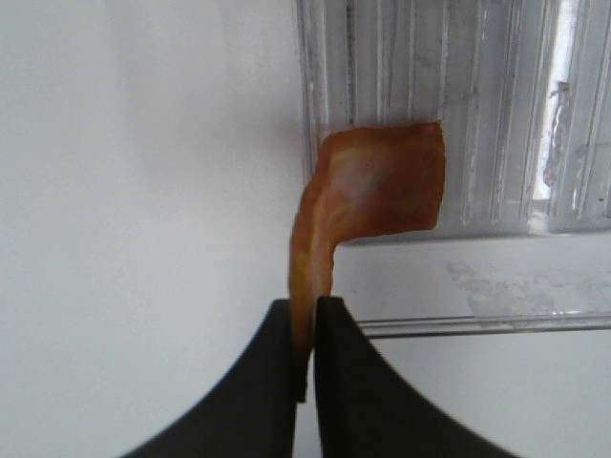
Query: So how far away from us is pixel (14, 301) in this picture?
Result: It's roughly 20.4 centimetres from the lens.
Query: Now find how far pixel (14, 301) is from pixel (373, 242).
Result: My estimate is 15.5 centimetres.
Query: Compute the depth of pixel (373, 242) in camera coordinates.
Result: Close to 19.3 centimetres.
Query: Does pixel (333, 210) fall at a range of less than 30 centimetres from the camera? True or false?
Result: true
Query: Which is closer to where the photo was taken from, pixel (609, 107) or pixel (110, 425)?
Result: Pixel (609, 107), by the look of it.
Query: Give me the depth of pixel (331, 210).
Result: Around 16.6 centimetres.
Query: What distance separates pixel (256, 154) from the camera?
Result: 17.8 centimetres or so.
